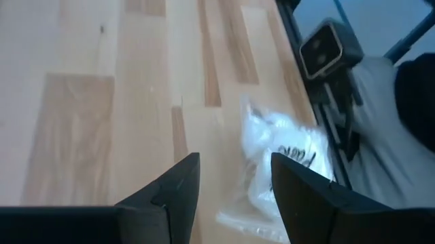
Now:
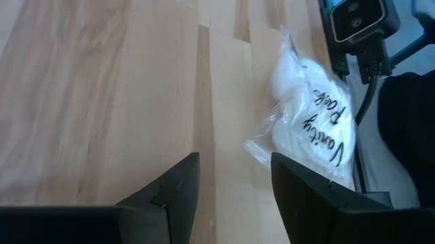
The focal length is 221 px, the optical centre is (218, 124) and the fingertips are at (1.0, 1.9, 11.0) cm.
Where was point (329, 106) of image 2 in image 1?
[298, 156]
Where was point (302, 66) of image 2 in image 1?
[268, 123]
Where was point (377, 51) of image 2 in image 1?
[346, 83]
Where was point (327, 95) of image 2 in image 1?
[293, 148]
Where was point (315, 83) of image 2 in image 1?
[280, 138]
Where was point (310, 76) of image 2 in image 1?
[276, 132]
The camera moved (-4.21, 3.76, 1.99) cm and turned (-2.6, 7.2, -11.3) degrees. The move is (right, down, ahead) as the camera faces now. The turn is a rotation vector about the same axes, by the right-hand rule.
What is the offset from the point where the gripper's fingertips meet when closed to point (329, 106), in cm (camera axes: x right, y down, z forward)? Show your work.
In image 1: (298, 156)
Lens distortion: small
Corrected for the turn = (298, 156) rotated by (2.6, -7.2, 11.3) degrees = (261, 157)
Shift in x = 261 − 329 = -68 px
Pixels from centre = 261 − 218 = 43 px
Depth = (focal length × move right − pixels from centre × move ahead) ÷ shift = (221 × (-4.21) − 43 × 1.99) ÷ (-68) = (-930.41 − 85.57) ÷ (-68) = -1015.98 ÷ (-68) = 14.9 cm
Right of the camera = (x − centre x) × depth ÷ focal length = (329 − 218) × 14.9 ÷ 221 = 7.5 cm
Down from the camera = (y − centre y) × depth ÷ focal length = (106 − 124) × 14.9 ÷ 221 = -1.2 cm
Offset = (right, down, depth) − fingertips = (7.5, -1.2, 14.9) − (1.0, 1.9, 11.0) = (6.5, -3.1, 3.9) cm
If I closed now, would that point be between the fingertips? no
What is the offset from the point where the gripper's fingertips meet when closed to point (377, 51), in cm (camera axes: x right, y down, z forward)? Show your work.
In image 1: (346, 83)
Lens distortion: small
Corrected for the turn = (346, 83) rotated by (2.6, -7.2, 11.3) degrees = (318, 97)
Shift in x = 318 − 377 = -59 px
Pixels from centre = 318 − 218 = 100 px
Depth = (focal length × move right − pixels from centre × move ahead) ÷ shift = (221 × (-4.21) − 100 × 1.99) ÷ (-59) = (-930.41 − 199) ÷ (-59) = -1129.41 ÷ (-59) = 19.1 cm
Right of the camera ≈ 13.9 cm
Down from the camera ≈ -6.4 cm
Offset = (right, down, depth) − fingertips = (13.9, -6.4, 19.1) − (1.0, 1.9, 11.0) = (12.9, -8.3, 8.1) cm
If I closed now, would that point be between the fingertips? no
